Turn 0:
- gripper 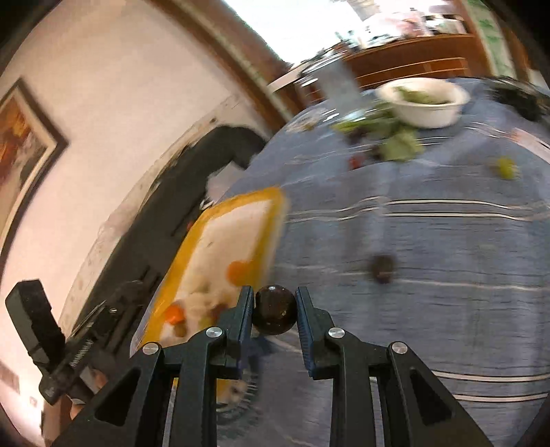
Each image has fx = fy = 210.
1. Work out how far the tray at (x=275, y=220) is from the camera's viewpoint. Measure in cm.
27.0
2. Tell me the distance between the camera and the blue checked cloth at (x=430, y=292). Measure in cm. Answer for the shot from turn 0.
12.5
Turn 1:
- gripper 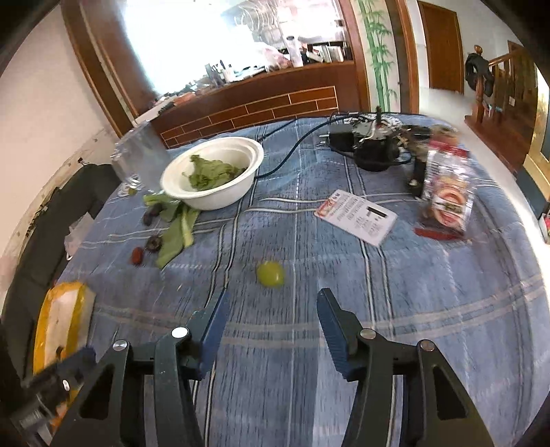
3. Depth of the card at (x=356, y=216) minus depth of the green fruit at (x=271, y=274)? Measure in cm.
3.3
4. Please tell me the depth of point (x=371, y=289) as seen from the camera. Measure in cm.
16.2
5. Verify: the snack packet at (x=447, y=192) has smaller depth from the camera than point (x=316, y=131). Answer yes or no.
yes
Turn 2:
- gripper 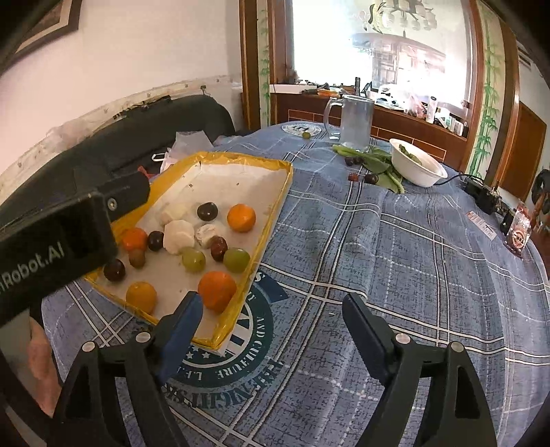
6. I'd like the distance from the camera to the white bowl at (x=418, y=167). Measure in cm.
30.7
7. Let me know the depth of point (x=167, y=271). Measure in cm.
20.8
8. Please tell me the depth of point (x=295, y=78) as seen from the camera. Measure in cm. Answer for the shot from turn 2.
110.0
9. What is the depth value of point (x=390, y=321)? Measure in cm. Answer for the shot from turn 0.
13.4
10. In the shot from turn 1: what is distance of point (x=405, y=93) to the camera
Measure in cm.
65.9
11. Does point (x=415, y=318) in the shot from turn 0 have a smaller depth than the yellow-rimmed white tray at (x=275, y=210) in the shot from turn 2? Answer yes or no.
yes
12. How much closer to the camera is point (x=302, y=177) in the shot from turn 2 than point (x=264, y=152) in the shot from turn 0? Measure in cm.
18.4
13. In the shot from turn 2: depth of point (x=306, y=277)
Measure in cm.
20.4
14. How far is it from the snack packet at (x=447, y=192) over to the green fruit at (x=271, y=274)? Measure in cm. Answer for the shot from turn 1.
19.2
